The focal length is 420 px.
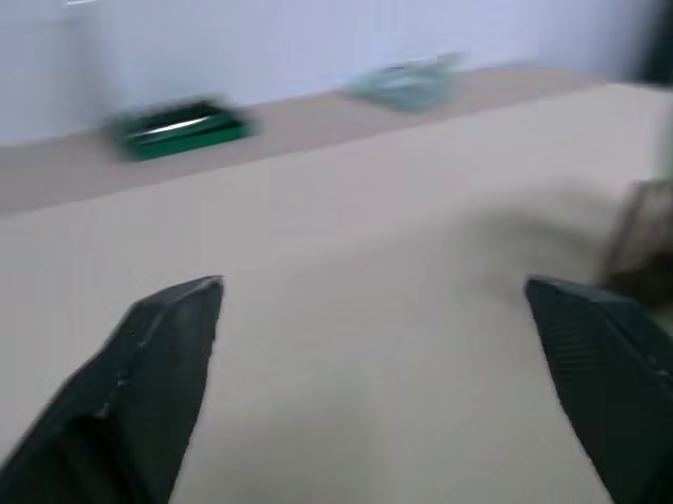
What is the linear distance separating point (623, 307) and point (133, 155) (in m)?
0.479

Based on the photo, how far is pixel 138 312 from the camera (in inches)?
2.82

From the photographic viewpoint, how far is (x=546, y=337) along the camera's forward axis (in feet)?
0.299

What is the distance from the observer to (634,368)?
63 mm

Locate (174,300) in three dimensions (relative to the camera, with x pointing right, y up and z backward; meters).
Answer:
(-0.030, -0.008, -0.075)

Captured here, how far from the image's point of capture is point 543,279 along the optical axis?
0.093 meters

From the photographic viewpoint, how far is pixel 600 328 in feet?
0.232

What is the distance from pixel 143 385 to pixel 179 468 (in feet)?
0.070

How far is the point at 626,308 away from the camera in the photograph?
7.1 centimetres

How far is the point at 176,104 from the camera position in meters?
0.552

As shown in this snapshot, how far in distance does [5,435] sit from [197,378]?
0.300ft

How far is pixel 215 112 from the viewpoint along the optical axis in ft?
1.687

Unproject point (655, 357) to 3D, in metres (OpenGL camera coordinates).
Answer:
(0.048, -0.016, -0.061)

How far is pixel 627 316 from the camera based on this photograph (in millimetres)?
69

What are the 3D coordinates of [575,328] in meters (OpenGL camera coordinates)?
(0.046, -0.014, -0.079)

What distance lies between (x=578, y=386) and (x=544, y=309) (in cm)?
1.9
